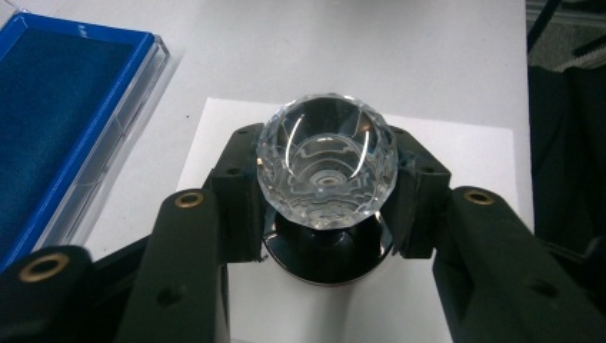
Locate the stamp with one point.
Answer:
(326, 172)

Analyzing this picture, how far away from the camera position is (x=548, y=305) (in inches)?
1.94

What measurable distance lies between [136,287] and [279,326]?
0.246 feet

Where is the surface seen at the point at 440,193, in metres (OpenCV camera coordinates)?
(0.037, 0.006, 0.082)

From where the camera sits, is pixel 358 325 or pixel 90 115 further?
pixel 90 115

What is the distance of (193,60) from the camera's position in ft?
0.557

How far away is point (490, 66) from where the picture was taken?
0.510 ft

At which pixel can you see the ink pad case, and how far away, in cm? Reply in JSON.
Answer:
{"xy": [49, 113], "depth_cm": 14.3}

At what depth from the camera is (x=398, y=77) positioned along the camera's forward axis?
156mm

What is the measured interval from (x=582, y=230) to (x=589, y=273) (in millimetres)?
159

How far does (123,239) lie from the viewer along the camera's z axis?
0.432ft

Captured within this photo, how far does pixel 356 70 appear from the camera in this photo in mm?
159

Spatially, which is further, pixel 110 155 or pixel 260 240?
pixel 110 155

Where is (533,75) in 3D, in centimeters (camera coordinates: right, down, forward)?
(18.1, -7.5, 24.0)

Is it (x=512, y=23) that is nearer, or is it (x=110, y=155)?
(x=110, y=155)

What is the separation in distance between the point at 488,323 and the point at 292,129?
0.239 feet

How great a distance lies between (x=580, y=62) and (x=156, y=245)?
1.441 metres

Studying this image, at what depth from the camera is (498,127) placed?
14.1 cm

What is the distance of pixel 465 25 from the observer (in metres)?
0.168
